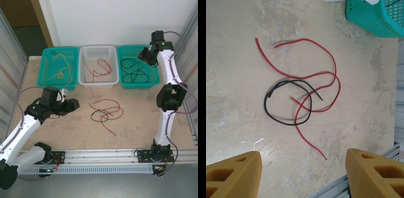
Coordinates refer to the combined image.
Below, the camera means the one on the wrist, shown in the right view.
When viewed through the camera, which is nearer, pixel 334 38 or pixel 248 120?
pixel 248 120

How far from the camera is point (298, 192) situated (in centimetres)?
32.7

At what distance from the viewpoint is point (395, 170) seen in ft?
0.231

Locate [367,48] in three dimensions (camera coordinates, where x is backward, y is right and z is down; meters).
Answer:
(-0.490, 0.190, -0.155)

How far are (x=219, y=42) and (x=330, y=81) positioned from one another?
0.799 feet

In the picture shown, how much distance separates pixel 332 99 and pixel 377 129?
0.280 metres

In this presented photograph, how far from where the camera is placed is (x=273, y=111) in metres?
0.277

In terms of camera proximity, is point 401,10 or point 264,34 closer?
point 264,34

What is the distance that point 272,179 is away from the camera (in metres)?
0.282

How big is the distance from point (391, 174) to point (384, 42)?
0.602m

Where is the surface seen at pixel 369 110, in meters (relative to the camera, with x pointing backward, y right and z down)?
(-0.518, 0.205, 0.035)

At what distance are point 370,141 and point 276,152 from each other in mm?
366

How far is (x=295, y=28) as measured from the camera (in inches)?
11.81

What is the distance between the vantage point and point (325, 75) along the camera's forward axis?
0.364 meters

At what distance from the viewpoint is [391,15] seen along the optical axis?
51.3cm

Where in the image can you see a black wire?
(266, 103)

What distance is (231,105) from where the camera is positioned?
22.9cm

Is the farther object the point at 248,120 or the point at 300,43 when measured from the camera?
the point at 300,43
